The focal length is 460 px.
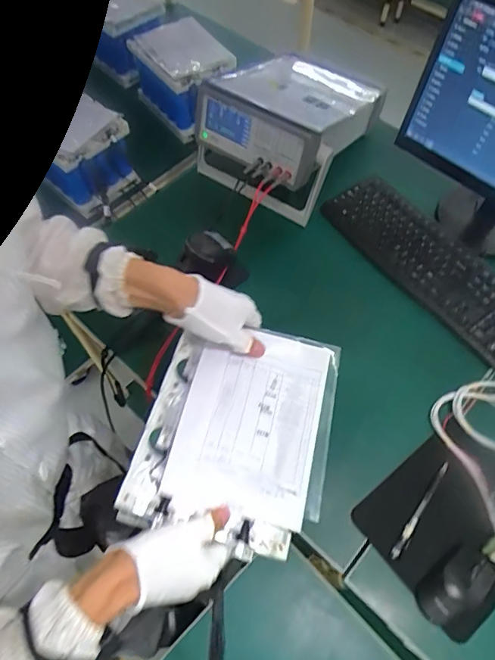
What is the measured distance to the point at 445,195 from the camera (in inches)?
36.08

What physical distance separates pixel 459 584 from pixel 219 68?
1126 mm

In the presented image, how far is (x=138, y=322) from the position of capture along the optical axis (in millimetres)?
790

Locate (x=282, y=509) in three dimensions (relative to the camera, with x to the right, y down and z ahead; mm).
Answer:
(35, 180, 462)

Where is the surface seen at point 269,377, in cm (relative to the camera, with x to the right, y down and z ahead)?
(2.6, 5.5, 53.5)

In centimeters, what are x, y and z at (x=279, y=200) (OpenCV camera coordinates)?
(6.4, -25.5, 90.9)

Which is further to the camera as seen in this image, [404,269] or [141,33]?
[141,33]

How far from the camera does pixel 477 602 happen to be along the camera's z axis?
1.922 feet

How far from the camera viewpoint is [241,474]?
482 millimetres

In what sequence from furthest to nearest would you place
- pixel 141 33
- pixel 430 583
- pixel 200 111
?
pixel 141 33, pixel 200 111, pixel 430 583

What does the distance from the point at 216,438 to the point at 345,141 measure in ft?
2.886

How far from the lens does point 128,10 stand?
125.6 centimetres

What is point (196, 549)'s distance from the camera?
0.424 meters

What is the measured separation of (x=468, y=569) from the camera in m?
0.595

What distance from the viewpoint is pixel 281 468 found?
0.487 m

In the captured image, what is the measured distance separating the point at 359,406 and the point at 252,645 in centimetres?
38.0

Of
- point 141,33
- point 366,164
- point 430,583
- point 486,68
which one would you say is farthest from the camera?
point 141,33

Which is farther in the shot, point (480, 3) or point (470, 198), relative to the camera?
point (470, 198)

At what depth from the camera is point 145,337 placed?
31.04 inches

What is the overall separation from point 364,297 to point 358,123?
46.0 centimetres

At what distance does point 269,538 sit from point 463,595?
1.011 feet

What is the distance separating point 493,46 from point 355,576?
827 millimetres

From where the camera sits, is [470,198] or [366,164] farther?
[366,164]
